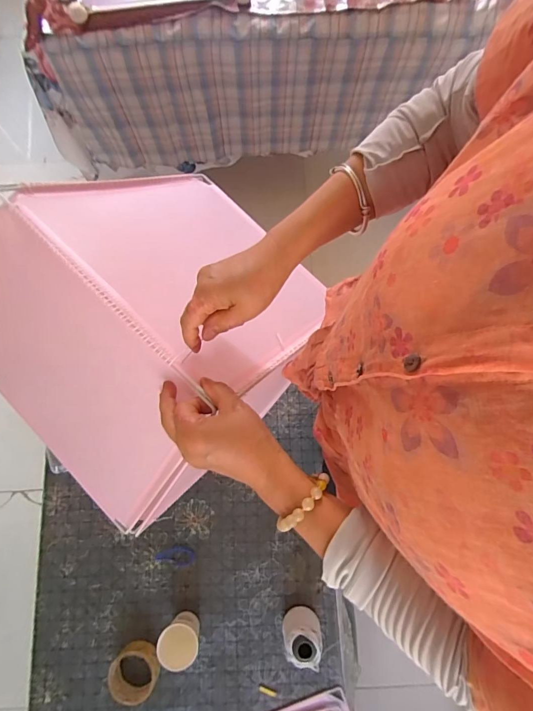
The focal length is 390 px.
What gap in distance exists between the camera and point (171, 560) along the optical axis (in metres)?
0.797

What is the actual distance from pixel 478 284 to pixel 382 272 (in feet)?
0.187

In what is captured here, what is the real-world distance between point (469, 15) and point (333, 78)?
306mm

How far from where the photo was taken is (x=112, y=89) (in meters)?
0.934

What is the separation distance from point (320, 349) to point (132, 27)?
3.027ft

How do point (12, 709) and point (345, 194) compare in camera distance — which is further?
point (12, 709)

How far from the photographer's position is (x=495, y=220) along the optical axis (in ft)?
0.566

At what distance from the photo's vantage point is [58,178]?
1.512 metres

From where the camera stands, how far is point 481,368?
0.167m

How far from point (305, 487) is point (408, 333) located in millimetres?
176

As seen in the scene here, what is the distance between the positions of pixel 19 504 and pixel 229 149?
4.380 feet

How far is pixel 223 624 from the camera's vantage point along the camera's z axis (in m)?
0.777

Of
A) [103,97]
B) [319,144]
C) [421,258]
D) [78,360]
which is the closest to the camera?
[421,258]

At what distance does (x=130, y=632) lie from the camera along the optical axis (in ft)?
2.541

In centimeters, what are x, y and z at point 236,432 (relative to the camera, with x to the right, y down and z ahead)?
(-2.6, 6.8, 34.1)

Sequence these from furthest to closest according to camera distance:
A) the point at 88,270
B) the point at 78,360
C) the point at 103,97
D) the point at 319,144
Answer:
the point at 319,144 > the point at 103,97 > the point at 78,360 > the point at 88,270

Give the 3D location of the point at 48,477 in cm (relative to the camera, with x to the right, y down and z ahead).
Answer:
(-47.7, 26.8, 83.9)

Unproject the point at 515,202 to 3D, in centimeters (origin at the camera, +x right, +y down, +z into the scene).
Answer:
(10.7, -6.6, 16.7)

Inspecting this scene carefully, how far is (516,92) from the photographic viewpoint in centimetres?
19.7

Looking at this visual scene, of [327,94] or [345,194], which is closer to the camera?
[345,194]

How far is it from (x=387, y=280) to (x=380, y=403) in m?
0.072

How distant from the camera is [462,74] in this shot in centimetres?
29.9

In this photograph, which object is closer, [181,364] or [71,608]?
[181,364]
